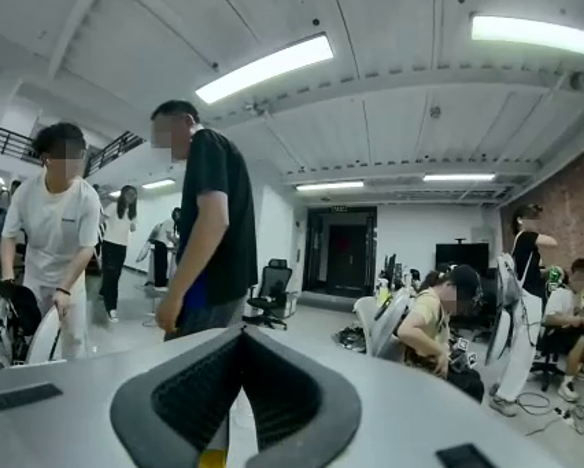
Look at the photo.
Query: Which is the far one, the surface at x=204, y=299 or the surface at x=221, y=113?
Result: The surface at x=221, y=113.
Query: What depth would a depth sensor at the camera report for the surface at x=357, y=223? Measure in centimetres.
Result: ~514 cm.
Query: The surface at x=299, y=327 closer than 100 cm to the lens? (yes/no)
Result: No.
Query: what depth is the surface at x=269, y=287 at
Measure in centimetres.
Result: ~327 cm.
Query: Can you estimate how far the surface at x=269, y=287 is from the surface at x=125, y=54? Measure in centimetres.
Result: ~353 cm.
